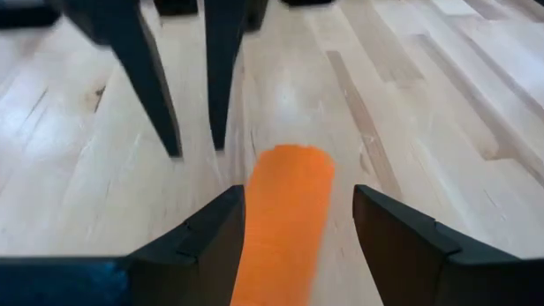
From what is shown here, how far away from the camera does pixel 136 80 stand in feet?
0.38

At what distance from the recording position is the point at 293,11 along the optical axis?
35.7 cm

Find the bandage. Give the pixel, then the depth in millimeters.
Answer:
(285, 215), 157 millimeters

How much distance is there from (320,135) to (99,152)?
171 millimetres

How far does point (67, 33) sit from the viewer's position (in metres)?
0.32

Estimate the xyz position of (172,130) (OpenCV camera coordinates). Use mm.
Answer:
(-42, -10, 122)

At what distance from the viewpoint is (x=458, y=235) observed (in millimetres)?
67

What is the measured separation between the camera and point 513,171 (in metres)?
0.21

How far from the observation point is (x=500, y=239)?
0.565ft

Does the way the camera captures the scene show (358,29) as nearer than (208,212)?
No

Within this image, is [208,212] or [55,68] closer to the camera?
[208,212]

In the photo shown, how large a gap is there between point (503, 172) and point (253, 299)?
0.20 metres

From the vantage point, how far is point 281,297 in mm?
133

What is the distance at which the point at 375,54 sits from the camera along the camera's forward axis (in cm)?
30.1

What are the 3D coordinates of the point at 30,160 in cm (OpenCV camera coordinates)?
(-17.9, 0.6, 21.2)

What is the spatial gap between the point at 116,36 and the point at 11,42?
30.6 centimetres

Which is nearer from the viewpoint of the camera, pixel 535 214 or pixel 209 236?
pixel 209 236

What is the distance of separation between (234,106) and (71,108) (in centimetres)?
14.2
